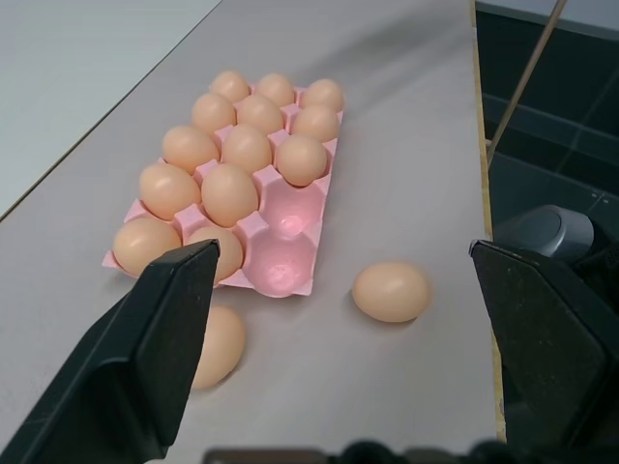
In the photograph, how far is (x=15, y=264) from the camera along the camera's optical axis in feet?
0.866

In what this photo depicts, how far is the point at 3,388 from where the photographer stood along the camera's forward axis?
21.4 centimetres

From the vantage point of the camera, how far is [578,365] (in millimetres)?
64

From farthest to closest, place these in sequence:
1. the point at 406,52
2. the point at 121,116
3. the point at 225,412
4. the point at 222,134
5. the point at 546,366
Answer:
the point at 406,52 → the point at 121,116 → the point at 222,134 → the point at 225,412 → the point at 546,366

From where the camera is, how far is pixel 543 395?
0.240ft

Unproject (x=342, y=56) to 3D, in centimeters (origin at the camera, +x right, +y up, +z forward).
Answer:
(3.9, 21.6, 45.9)

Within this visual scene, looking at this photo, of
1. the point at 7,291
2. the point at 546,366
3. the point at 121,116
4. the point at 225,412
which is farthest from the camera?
the point at 121,116

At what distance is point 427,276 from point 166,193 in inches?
7.40

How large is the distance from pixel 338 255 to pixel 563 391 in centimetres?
20.9

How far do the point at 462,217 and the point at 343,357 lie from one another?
0.150 metres

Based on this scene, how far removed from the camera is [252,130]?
293 mm

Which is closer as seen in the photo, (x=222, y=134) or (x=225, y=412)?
(x=225, y=412)

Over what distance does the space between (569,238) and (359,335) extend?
0.323 meters

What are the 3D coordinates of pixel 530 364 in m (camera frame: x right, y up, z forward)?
(0.045, -0.027, 0.077)

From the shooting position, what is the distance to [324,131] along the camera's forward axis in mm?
307

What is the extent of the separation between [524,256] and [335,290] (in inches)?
7.03

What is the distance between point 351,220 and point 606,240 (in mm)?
317

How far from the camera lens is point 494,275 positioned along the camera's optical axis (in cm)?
9.3

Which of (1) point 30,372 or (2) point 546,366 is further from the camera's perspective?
(1) point 30,372

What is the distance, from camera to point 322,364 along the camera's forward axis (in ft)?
0.732

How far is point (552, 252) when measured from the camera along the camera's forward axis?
419mm

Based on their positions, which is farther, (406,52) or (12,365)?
(406,52)

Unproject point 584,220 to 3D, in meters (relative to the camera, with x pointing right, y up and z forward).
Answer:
(0.314, 0.015, 0.431)
